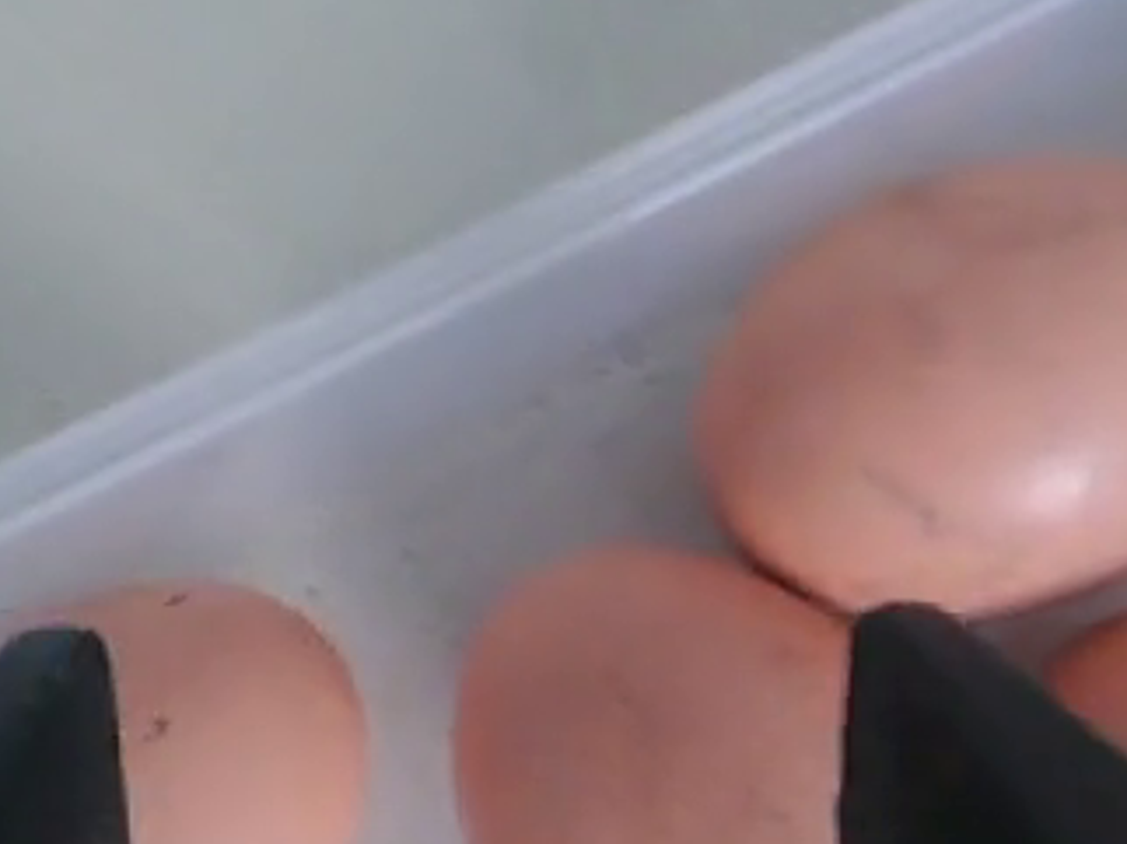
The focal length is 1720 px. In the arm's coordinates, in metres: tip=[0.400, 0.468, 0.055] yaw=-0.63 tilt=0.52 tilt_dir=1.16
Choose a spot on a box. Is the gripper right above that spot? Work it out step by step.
Box: pixel (474, 418)
Spot straight below the gripper: (515, 700)
Gap right in the image ≈ -0.008 m
Gap up in the image ≈ 0.028 m
Image right, in the arm's axes = (cos(yaw), sin(yaw)) = (cos(-0.63), sin(-0.63)) = (0.808, -0.589)
Image up, in the arm's axes = (-sin(yaw), cos(yaw)) = (0.589, 0.808)
Move = gap right × image right + gap up × image up = -0.008 × (0.808, -0.589) + 0.028 × (0.589, 0.808) = (0.010, 0.027) m
Target = tip + move = (0.400, 0.468) + (0.010, 0.027) = (0.410, 0.495) m
Distance to move = √(0.010² + 0.027²) = 0.029 m
Lined up (within 0.02 m)? 0.029 ≥ 0.02, so no
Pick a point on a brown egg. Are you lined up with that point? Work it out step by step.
Brown egg: pixel (1016, 376)
Spot straight below the gripper: (515, 700)
Gap right in the image ≈ 0.044 m
Gap up in the image ≈ 0.030 m
Image right, in the arm's axes = (cos(yaw), sin(yaw)) = (cos(-0.63), sin(-0.63)) = (0.808, -0.589)
Image up, in the arm's axes = (-sin(yaw), cos(yaw)) = (0.589, 0.808)
Move = gap right × image right + gap up × image up = 0.044 × (0.808, -0.589) + 0.030 × (0.589, 0.808) = (0.053, -0.002) m
Target = tip + move = (0.400, 0.468) + (0.053, -0.002) = (0.453, 0.466) m
Distance to move = √(0.053² + (-0.002)²) = 0.053 m
Lined up (within 0.02 m)? 0.053 ≥ 0.02, so no
